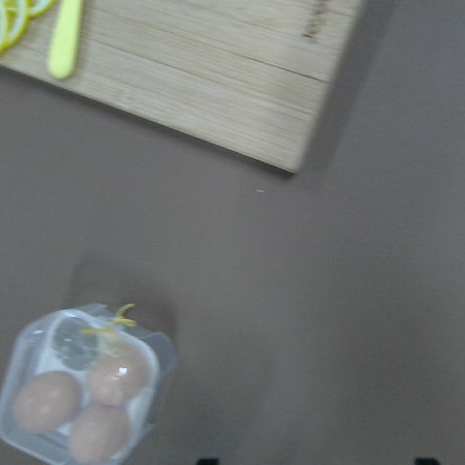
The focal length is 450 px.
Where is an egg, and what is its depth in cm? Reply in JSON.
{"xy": [46, 402], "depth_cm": 32.6}
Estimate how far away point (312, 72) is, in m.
0.31
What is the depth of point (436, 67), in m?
0.30
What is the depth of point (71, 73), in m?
0.35
